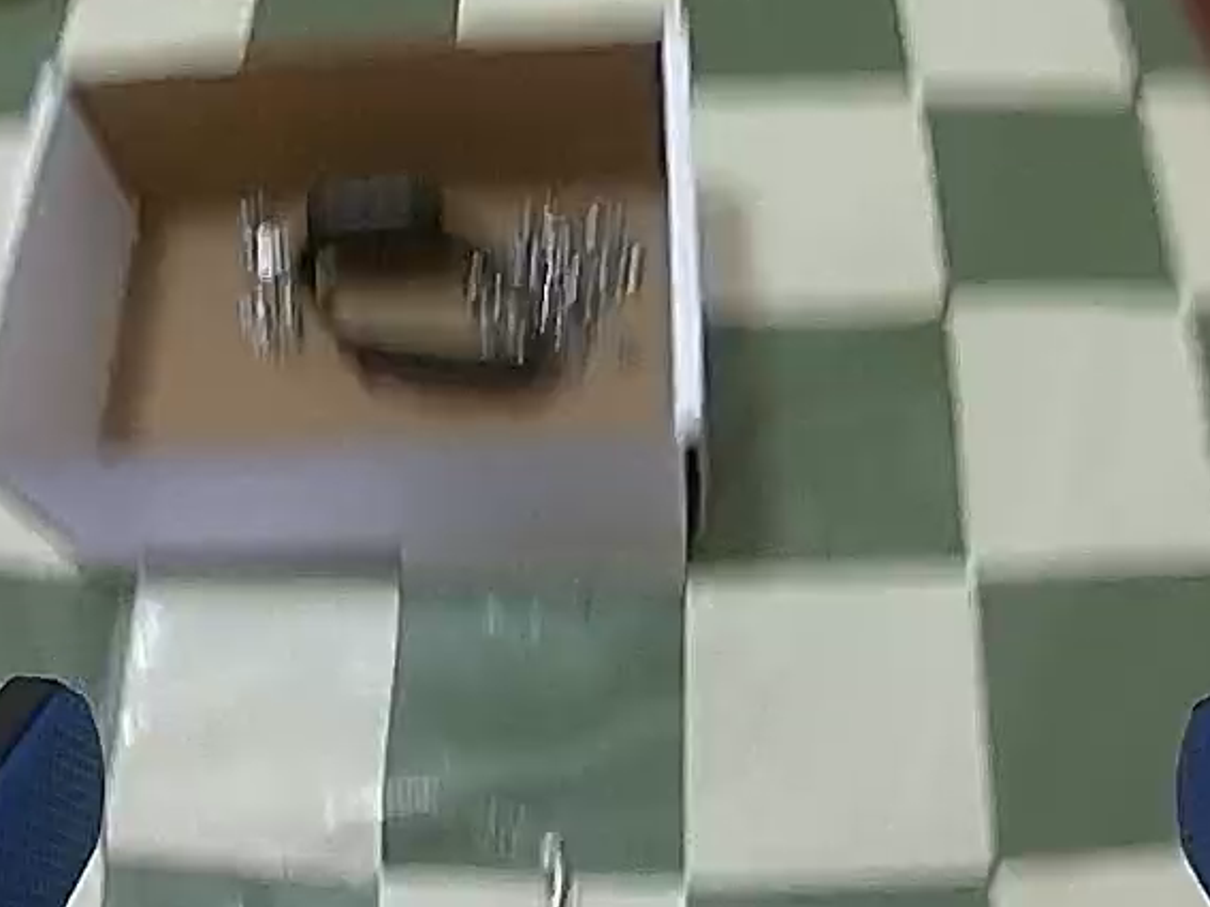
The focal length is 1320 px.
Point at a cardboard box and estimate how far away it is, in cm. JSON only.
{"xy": [131, 412], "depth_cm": 36.9}
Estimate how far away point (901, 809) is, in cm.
30.6
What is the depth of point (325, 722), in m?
0.324
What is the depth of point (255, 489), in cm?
30.1
